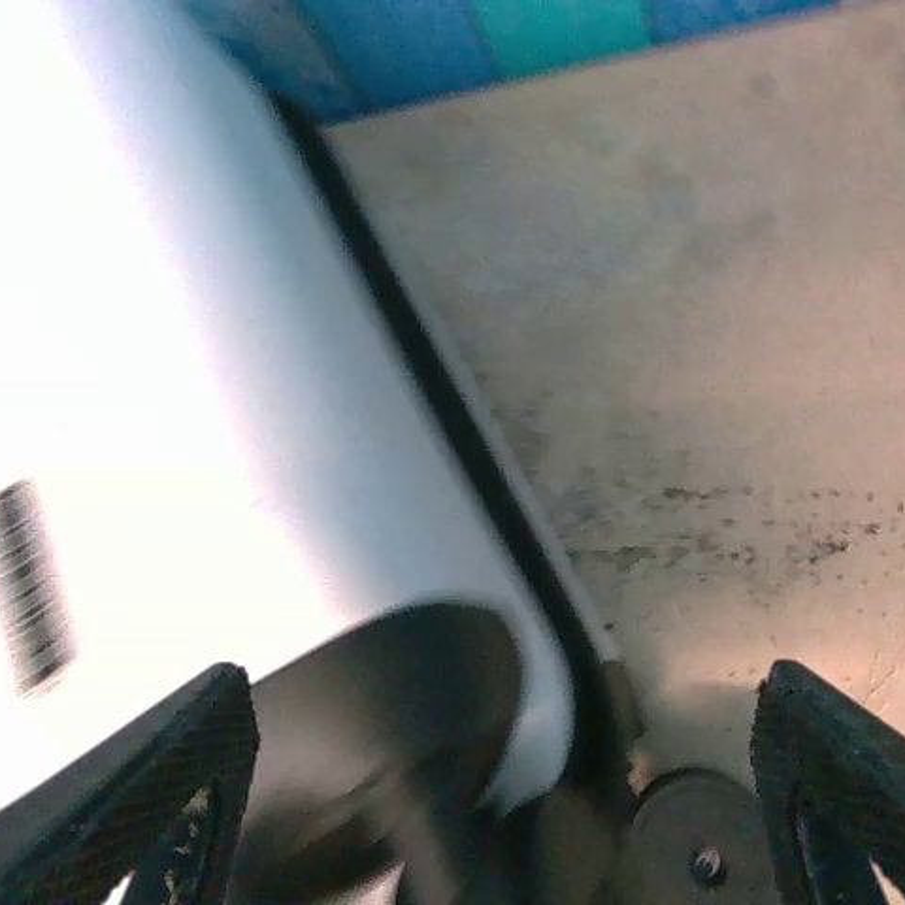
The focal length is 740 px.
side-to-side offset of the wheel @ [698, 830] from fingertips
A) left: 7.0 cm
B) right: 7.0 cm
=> B)
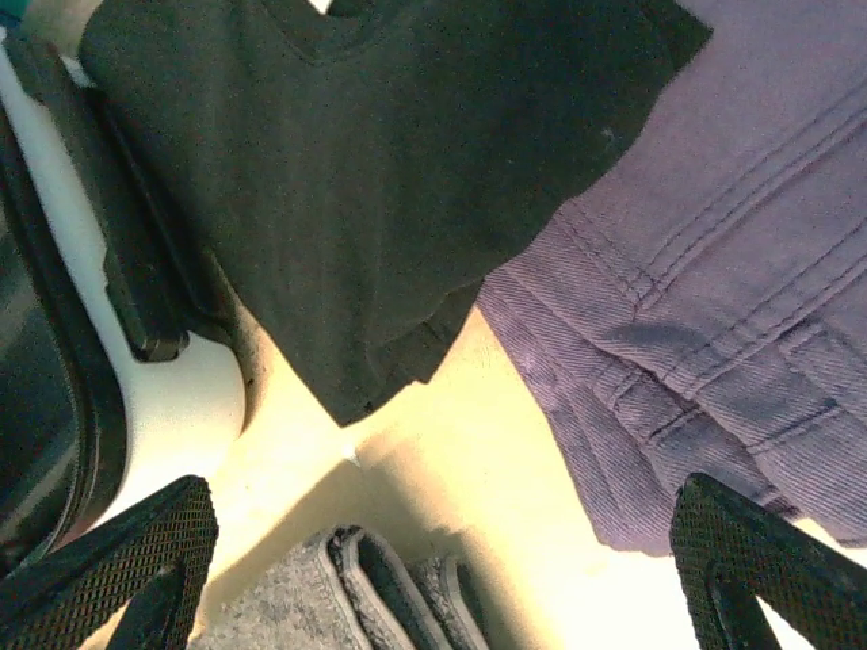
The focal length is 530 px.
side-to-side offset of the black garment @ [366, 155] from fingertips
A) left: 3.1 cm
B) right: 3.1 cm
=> A)
